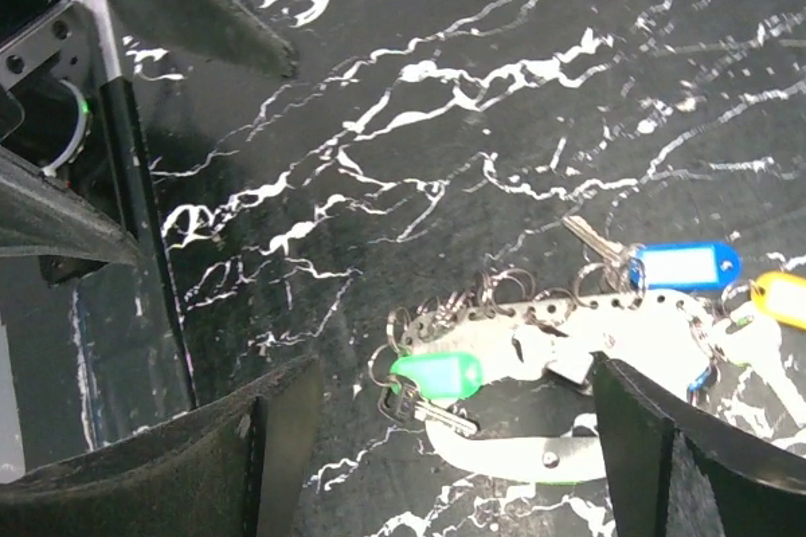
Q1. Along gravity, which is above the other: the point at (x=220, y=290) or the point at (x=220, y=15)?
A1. The point at (x=220, y=15)

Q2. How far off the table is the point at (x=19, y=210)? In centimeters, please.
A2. Approx. 17.5 cm

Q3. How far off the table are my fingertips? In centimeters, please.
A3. Approx. 13.5 cm

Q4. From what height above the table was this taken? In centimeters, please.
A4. Approx. 27.8 cm

